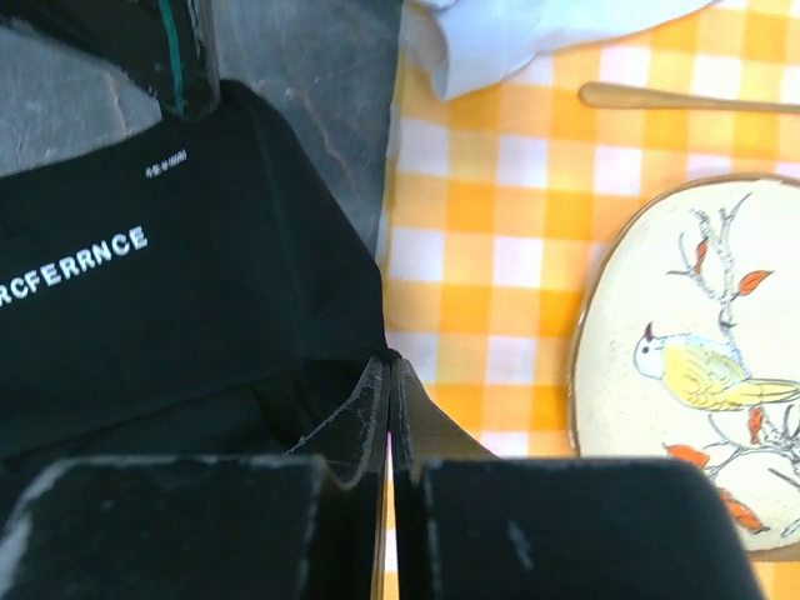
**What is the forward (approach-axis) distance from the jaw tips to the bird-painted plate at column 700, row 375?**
5.5 cm

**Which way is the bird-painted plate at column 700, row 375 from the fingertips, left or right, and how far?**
16.3 cm right

